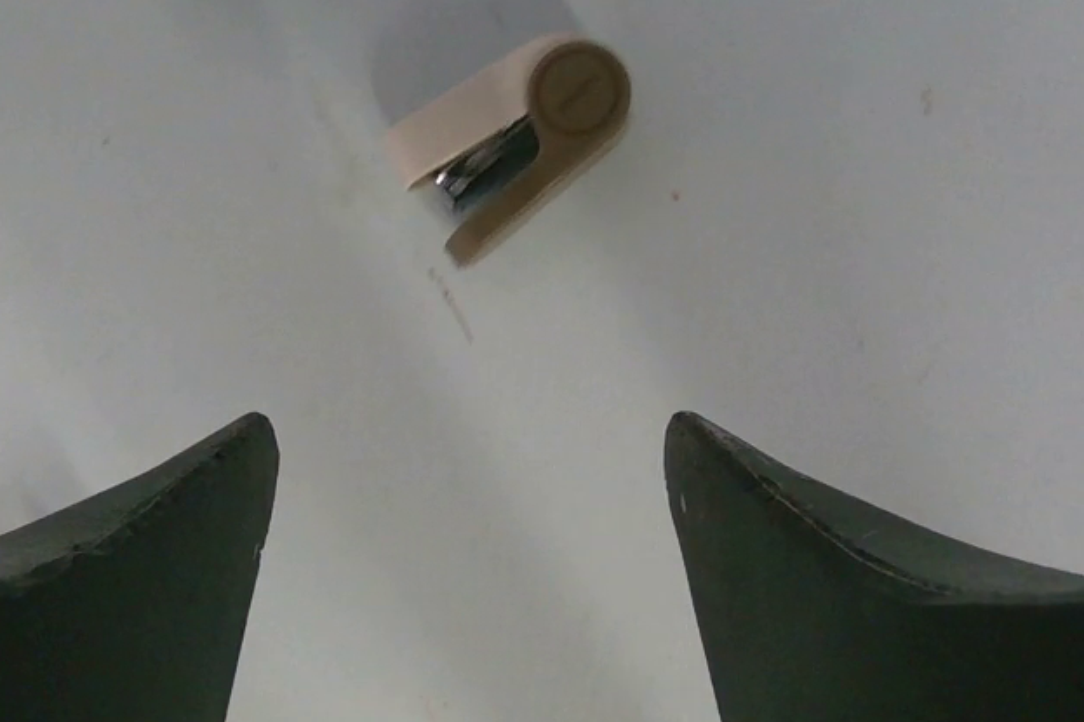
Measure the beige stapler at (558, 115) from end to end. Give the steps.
Real size ≈ 6.1 cm
Edges: (439, 189), (628, 73)
Size in pixels = √((628 − 439)² + (189 − 73)²) = 222 px
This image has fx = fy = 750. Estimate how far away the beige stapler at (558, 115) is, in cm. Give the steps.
Distance = focal length × real size / size in pixels = 750 × 6.1 / 222 = 20.6 cm
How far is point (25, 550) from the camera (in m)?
0.08
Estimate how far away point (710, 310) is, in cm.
21.5
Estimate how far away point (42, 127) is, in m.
0.25
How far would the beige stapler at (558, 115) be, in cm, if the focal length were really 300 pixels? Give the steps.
Distance = focal length × real size / size in pixels = 300 × 6.1 / 222 = 8.2 cm
